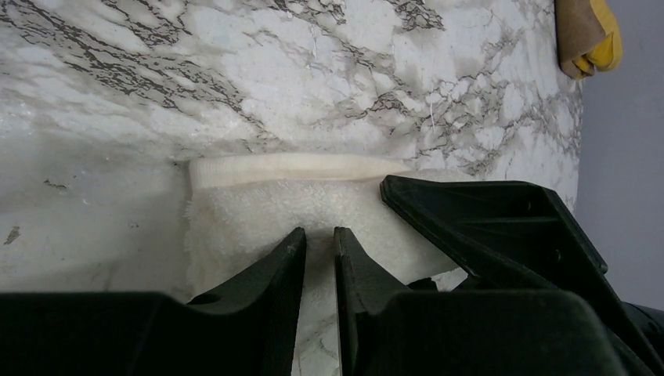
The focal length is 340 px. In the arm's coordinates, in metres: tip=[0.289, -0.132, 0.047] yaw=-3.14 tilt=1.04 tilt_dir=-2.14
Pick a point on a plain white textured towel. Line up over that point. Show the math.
Plain white textured towel: pixel (266, 193)
Where the gripper would land: (318, 234)
Gap right in the image ≈ -0.019 m
Gap up in the image ≈ 0.018 m
Image right, in the arm's axes = (cos(yaw), sin(yaw)) = (cos(-3.14), sin(-3.14)) = (-1.000, -0.002)
Image up, in the arm's axes = (-sin(yaw), cos(yaw)) = (0.002, -1.000)
Move = gap right * image right + gap up * image up = -0.019 * (-1.000, -0.002) + 0.018 * (0.002, -1.000) = (0.019, -0.018) m
Goal = tip + move = (0.289, -0.132) + (0.019, -0.018) = (0.308, -0.150) m
Length of the move = sqrt(0.019^2 + (-0.018)^2) = 0.026 m
Lined up already (within 0.02 m)? 0.026 >= 0.02, so no
